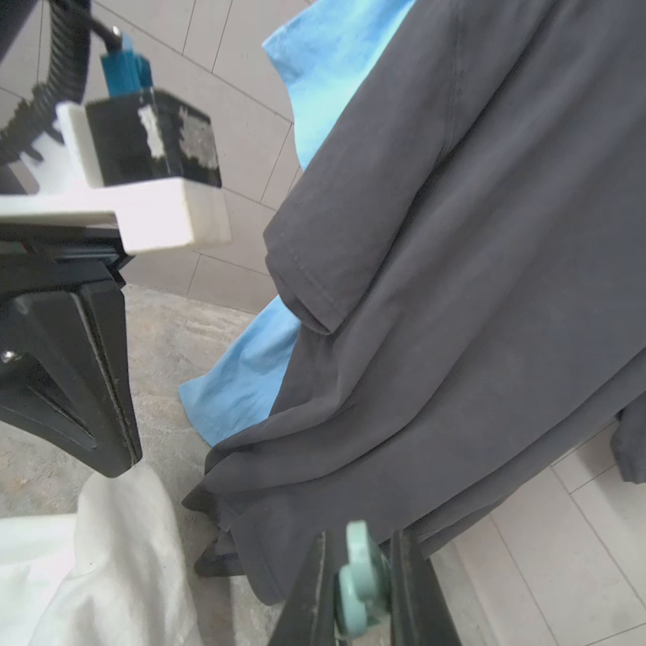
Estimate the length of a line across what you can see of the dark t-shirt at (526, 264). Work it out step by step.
Actual size ≈ 31.0 cm
Opposite edges: (370, 74), (635, 397)
Apparent size = √((635 - 370)² + (397 - 74)²) = 418 px
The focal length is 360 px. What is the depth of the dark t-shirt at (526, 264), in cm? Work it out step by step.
Distance = focal length · actual size / apparent size = 360 · 31.0 / 418 = 26.7 cm
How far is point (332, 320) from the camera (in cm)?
31.5
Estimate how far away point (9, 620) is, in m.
0.22
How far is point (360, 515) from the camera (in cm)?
36.7
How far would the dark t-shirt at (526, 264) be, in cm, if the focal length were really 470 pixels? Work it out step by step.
Distance = focal length · actual size / apparent size = 470 · 31.0 / 418 = 34.9 cm
